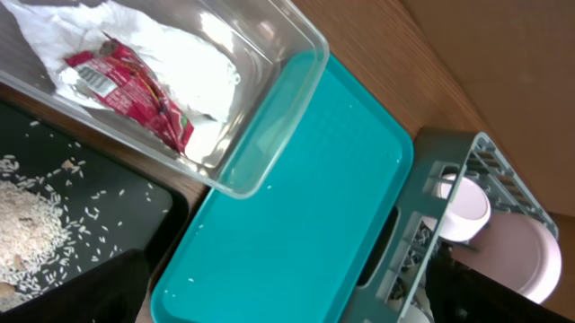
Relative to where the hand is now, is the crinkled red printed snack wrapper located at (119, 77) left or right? Left.
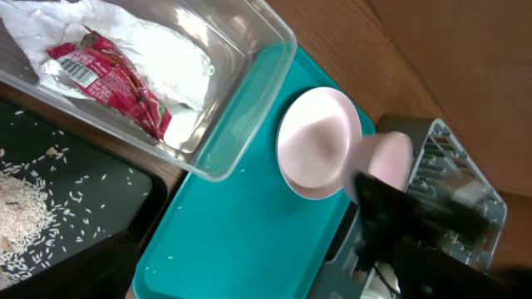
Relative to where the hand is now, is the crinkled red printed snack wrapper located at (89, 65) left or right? Left.
